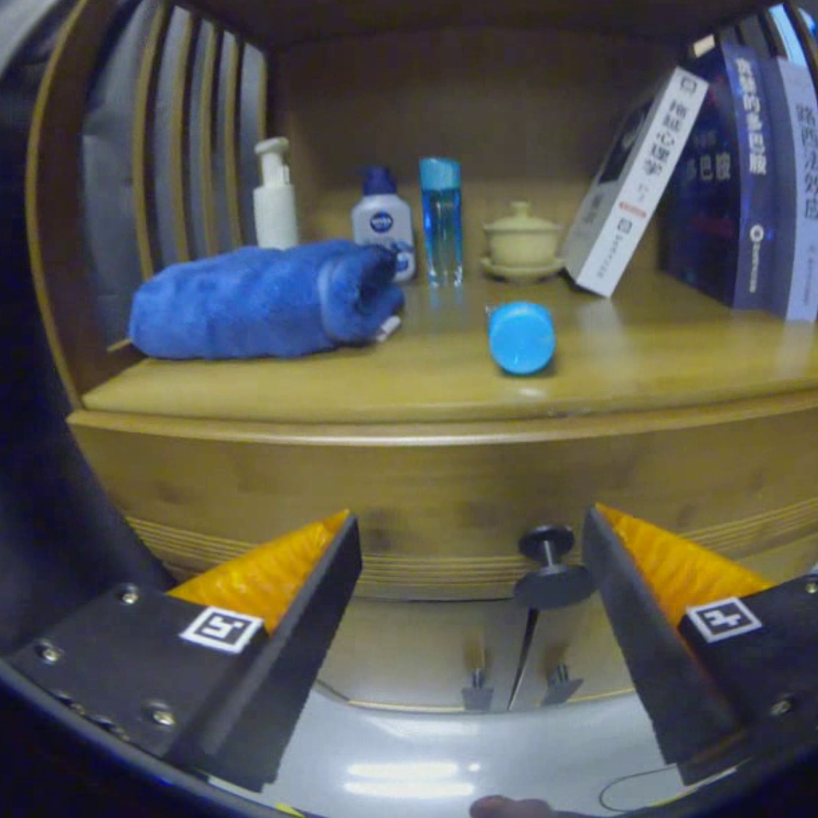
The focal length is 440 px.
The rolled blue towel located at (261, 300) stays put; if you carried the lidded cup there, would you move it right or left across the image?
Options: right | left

left

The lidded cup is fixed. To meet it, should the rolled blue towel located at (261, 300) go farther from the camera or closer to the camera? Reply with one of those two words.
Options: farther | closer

farther

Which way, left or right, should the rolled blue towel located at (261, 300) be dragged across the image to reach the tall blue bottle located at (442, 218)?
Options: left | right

right

